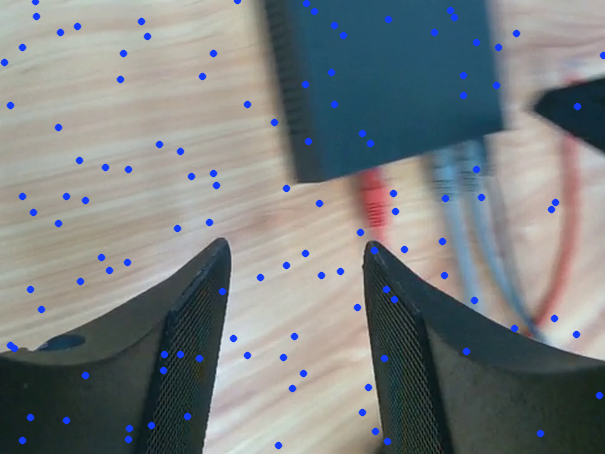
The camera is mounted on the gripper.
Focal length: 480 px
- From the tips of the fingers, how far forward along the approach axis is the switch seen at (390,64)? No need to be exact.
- ~13 centimetres
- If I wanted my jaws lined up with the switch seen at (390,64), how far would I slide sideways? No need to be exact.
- right by 5 centimetres
